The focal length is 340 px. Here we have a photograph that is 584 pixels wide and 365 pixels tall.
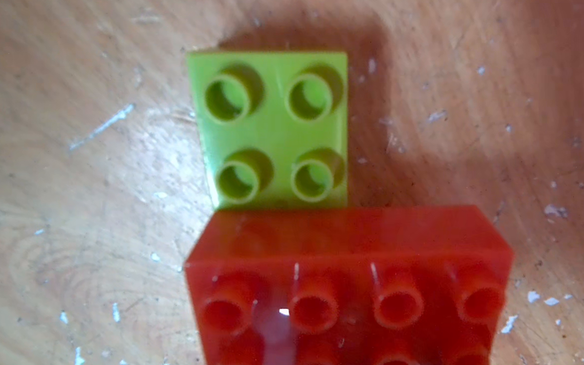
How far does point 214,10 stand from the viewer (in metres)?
0.086

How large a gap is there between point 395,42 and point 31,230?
11.5 centimetres

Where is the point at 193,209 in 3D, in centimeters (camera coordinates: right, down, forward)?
(-2.7, 0.8, 10.6)

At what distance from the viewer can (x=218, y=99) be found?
7.4 centimetres

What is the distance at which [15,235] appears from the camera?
0.115 metres

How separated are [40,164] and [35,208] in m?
0.014

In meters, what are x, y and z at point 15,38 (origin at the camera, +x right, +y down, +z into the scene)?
(-0.063, -0.031, 0.094)

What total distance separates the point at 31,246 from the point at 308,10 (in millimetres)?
103

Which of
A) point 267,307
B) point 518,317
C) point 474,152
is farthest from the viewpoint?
point 518,317

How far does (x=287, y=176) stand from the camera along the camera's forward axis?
78 mm

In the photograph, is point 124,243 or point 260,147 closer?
point 260,147

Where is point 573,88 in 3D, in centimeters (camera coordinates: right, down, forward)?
(7.7, -2.4, 8.0)

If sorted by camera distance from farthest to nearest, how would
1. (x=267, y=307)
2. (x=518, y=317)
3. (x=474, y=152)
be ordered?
1. (x=518, y=317)
2. (x=474, y=152)
3. (x=267, y=307)

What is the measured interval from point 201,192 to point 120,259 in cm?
3.5

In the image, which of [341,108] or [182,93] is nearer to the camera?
[341,108]

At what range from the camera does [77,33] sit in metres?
0.091

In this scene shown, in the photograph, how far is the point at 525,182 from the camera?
0.091m

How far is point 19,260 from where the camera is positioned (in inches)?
4.66

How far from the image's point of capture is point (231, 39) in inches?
3.44

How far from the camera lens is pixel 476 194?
9.4cm

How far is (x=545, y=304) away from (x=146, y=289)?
13.9cm

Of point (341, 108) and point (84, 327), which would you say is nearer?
point (341, 108)
